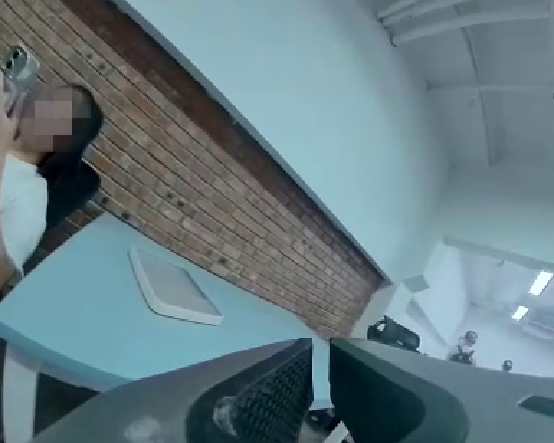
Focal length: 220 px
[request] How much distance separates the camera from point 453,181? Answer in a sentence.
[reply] The camera sees point 453,181 at a depth of 2.00 meters.
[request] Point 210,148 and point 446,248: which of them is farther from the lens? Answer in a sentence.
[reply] Between point 210,148 and point 446,248, the more distant from the lens is point 446,248.
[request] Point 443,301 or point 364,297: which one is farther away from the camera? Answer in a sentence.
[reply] In this photo, of point 443,301 and point 364,297, the more distant one is point 443,301.
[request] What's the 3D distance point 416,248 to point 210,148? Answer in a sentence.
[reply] The distance separating point 416,248 and point 210,148 is roughly 2.03 meters.
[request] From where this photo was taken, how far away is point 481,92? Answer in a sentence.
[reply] In camera coordinates, point 481,92 has a depth of 1.26 meters.
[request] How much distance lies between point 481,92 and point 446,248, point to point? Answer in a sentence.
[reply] As the crow flies, point 481,92 to point 446,248 is 1.61 meters.
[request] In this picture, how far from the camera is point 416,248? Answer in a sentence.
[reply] Along the camera's viewing axis, point 416,248 is 1.90 meters out.
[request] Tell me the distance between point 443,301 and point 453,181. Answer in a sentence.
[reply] The segment joining point 443,301 and point 453,181 has a length of 2.26 meters.
